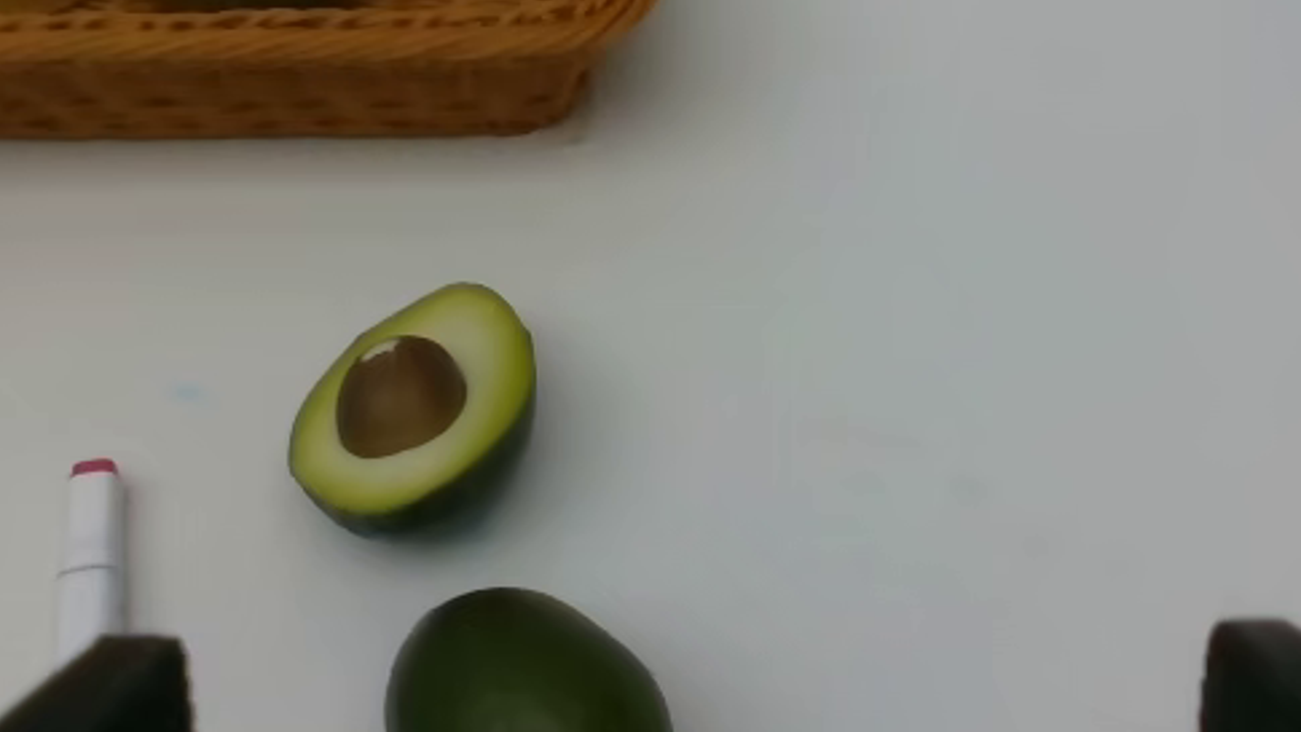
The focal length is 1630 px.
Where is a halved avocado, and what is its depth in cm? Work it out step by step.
Location: (414, 406)
Edge pixels: (327, 514), (518, 323)
Apparent size = sqrt((518 - 327)^2 + (514 - 323)^2) = 270 px
Actual size: about 7.5 cm
Depth = focal length * actual size / apparent size = 1630 * 7.5 / 270 = 45.3 cm
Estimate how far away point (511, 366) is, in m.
0.45
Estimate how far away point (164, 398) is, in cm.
48.5
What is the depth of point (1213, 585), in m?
0.45
